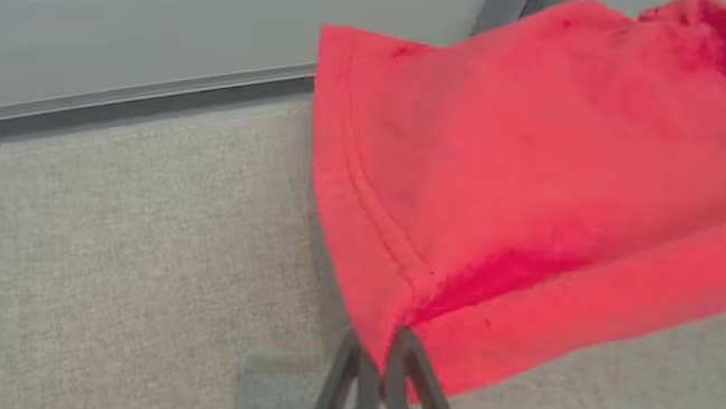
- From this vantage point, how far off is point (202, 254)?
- 9.3 inches.
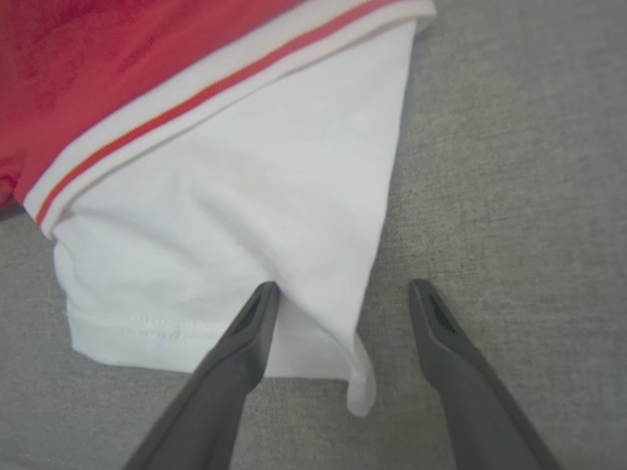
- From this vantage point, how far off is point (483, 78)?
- 3.3 inches.
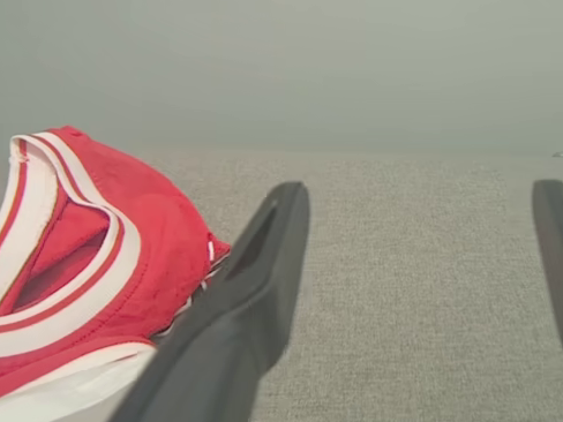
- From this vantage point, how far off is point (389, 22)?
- 27.6 inches.
